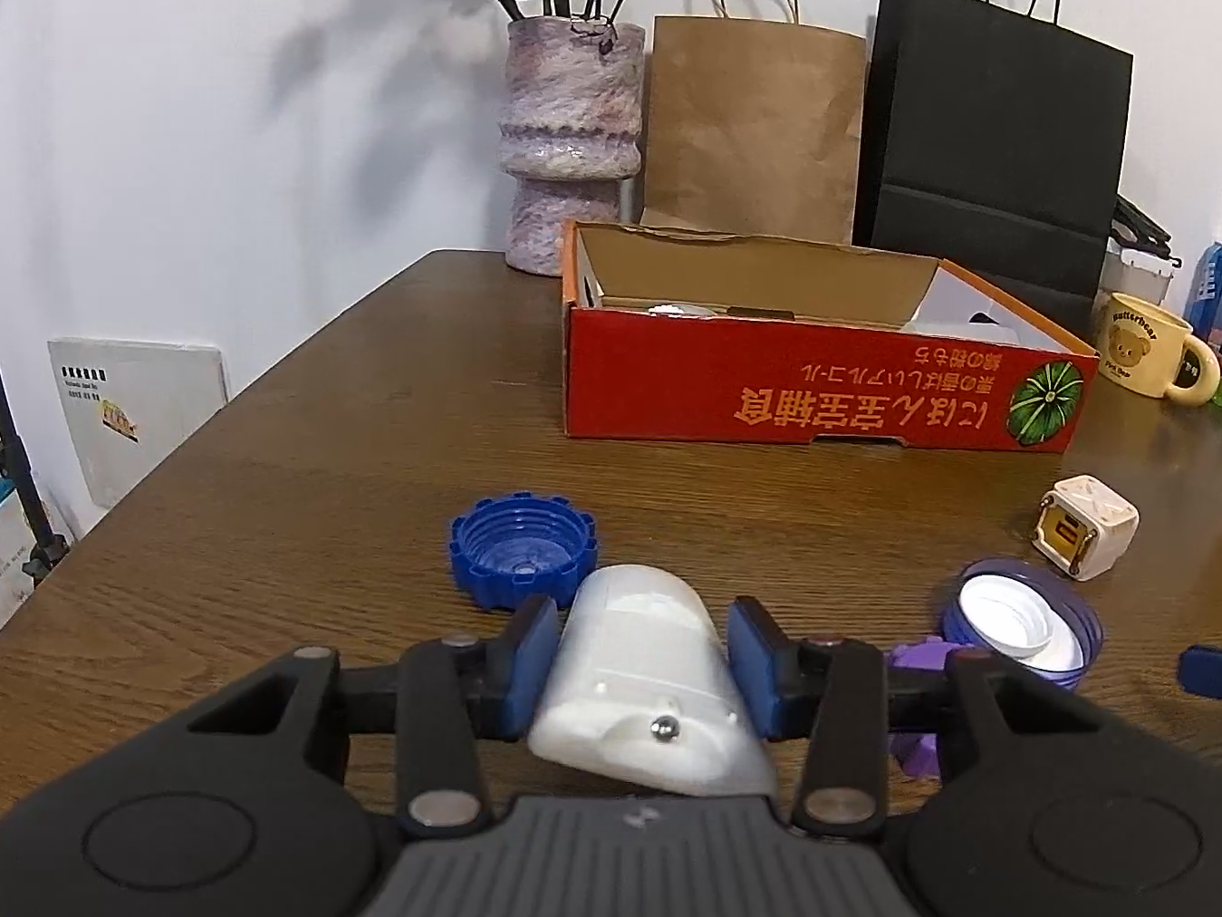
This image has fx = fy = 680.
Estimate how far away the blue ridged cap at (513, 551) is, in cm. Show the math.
True span ≈ 5.3 cm
Opposite edges: (447, 554), (598, 549)
Span in pixels = √((598 − 447)² + (554 − 549)²) = 151 px
Distance = focal length × true span / span in pixels = 680 × 5.3 / 151 = 23.9 cm
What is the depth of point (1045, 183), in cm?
52.2
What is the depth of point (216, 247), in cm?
72.6
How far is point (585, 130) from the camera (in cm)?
53.1
